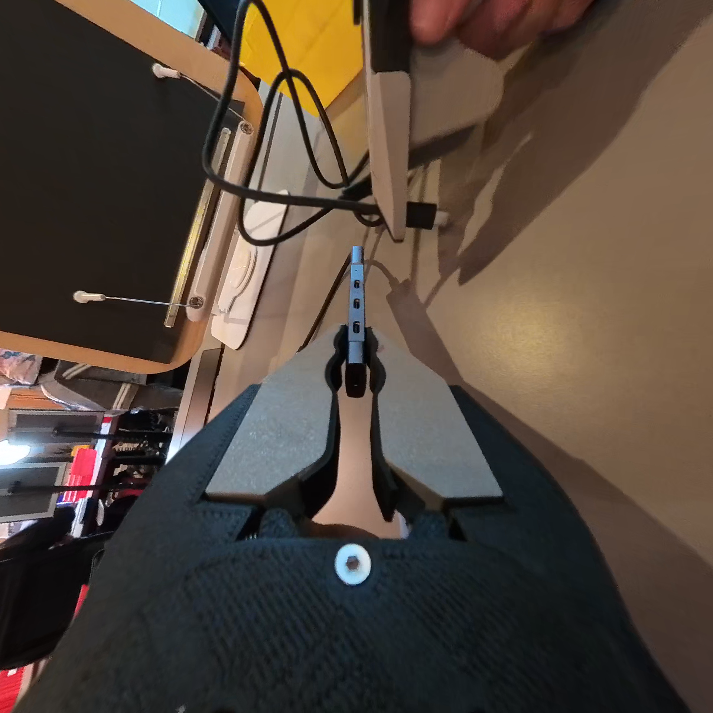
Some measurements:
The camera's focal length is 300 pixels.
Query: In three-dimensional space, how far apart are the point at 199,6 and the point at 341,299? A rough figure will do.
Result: Roughly 568 centimeters
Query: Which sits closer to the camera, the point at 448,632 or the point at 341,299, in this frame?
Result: The point at 448,632
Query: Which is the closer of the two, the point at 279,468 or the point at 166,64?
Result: The point at 279,468
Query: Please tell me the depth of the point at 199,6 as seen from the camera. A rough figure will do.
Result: Roughly 361 centimeters
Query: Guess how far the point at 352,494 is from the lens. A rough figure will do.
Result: Roughly 19 centimeters
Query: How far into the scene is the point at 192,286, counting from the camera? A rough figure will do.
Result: Roughly 29 centimeters
